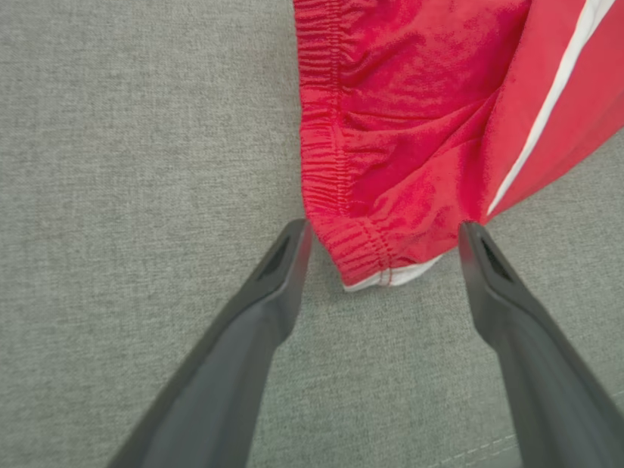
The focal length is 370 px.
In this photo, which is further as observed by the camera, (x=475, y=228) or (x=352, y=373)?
(x=352, y=373)

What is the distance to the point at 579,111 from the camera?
0.155 m

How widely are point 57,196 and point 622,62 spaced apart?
27.1 centimetres

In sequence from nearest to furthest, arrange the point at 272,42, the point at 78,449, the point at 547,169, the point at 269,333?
the point at 269,333, the point at 78,449, the point at 547,169, the point at 272,42

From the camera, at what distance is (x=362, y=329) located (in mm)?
149

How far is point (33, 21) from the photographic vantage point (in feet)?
0.558

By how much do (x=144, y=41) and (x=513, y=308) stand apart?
186 millimetres

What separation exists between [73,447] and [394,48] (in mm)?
180

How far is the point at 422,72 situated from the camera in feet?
0.480

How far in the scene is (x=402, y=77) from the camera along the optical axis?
0.147 metres

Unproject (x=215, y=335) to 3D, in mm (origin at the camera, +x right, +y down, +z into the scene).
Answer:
(-17, 19, 73)

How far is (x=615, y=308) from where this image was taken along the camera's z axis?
0.168 metres

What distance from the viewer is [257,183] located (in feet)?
0.517

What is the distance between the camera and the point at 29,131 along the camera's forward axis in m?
0.153

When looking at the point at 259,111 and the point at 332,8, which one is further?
the point at 259,111

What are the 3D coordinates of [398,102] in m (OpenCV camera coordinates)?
(0.037, -0.056, 0.150)

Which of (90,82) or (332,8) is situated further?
(90,82)

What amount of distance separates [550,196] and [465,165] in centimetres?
7.6

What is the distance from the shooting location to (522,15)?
0.491ft

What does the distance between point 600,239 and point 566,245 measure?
0.025 metres

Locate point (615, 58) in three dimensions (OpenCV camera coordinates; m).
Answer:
(0.161, -0.094, 0.166)

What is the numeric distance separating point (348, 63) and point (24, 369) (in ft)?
0.511

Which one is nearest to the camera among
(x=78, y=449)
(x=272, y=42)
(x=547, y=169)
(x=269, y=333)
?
(x=269, y=333)
